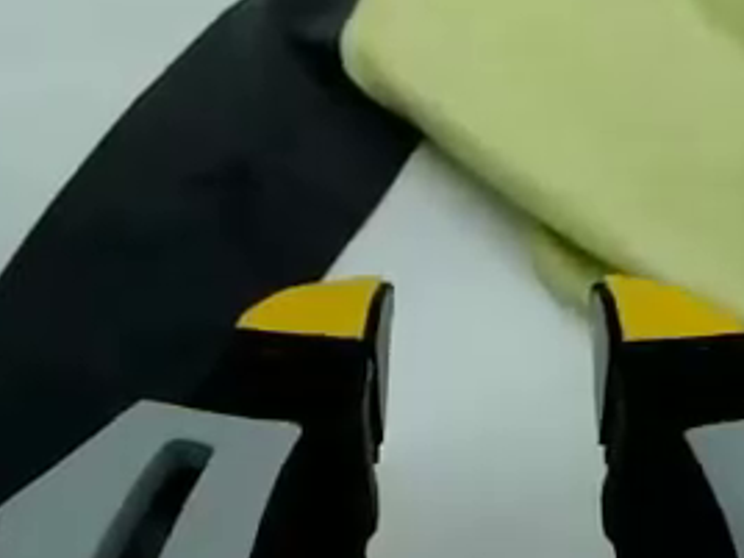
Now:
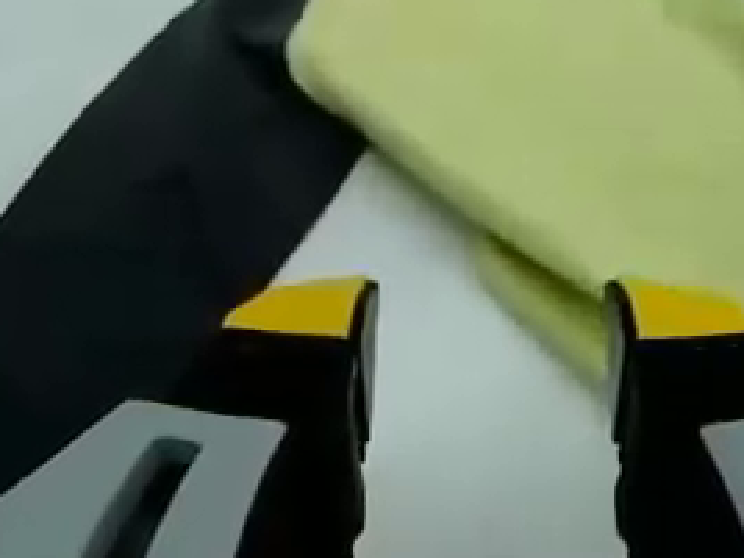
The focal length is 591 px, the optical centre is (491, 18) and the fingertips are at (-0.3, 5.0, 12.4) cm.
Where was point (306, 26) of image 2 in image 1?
[358, 23]
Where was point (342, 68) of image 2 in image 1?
[396, 64]
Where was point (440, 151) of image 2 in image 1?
[492, 145]
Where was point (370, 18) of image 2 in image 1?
[420, 16]
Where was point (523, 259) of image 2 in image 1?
[578, 251]
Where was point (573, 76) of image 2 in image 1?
[616, 75]
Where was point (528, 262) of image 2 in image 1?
[583, 254]
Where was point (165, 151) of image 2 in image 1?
[219, 144]
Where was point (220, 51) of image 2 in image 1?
[276, 46]
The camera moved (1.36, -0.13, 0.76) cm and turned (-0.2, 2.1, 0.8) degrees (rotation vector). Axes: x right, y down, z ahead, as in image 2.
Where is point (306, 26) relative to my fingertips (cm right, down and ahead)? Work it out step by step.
Same point in image 1: (358, 23)
Lens distortion: too large to triangulate
Estimated depth ≈ 28.4 cm
Right of the camera ≈ -9.2 cm
Down from the camera ≈ 0.4 cm
Offset = (right, down, depth) − fingertips = (-9.2, 0.4, 28.4) − (-0.3, 5.0, 12.4) = (-8.9, -4.6, 16.0) cm
Would the fingertips close on that exact spot? no
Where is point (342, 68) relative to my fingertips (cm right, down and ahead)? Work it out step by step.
Same point in image 1: (396, 64)
Lens distortion: too large to triangulate
Estimated depth ≈ 25.7 cm
Right of the camera = (x − centre x) × depth ÷ focal length = (342 − 491) × 25.7 ÷ 591 = -6.5 cm
Down from the camera = (y − centre y) × depth ÷ focal length = (68 − 18) × 25.7 ÷ 591 = 2.2 cm
Offset = (right, down, depth) − fingertips = (-6.5, 2.2, 25.7) − (-0.3, 5.0, 12.4) = (-6.2, -2.8, 13.3) cm
Would the fingertips close on that exact spot? no
